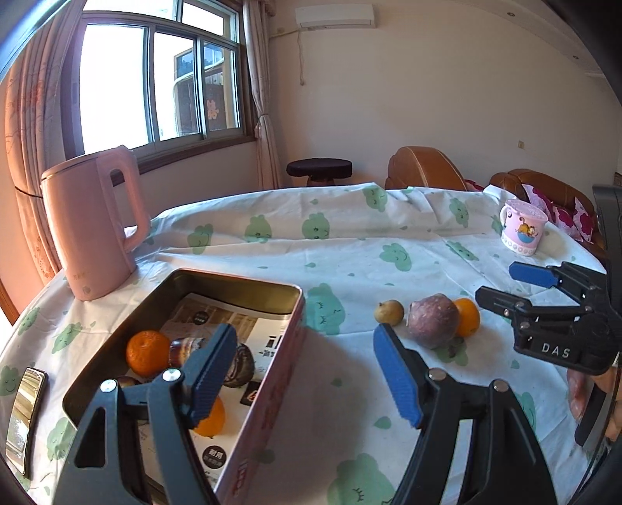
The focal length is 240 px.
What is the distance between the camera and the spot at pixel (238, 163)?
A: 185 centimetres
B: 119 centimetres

A

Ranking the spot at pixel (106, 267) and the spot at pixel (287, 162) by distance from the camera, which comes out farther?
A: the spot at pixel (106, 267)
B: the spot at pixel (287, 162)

B

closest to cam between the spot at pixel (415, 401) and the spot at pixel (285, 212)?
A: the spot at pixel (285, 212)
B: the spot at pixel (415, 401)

B

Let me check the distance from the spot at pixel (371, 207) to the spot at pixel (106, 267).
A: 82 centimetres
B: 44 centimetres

B

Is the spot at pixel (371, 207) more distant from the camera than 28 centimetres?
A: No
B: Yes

B

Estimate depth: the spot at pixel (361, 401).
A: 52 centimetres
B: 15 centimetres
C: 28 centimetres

B

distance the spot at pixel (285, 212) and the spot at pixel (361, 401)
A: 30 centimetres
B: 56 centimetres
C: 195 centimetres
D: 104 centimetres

A

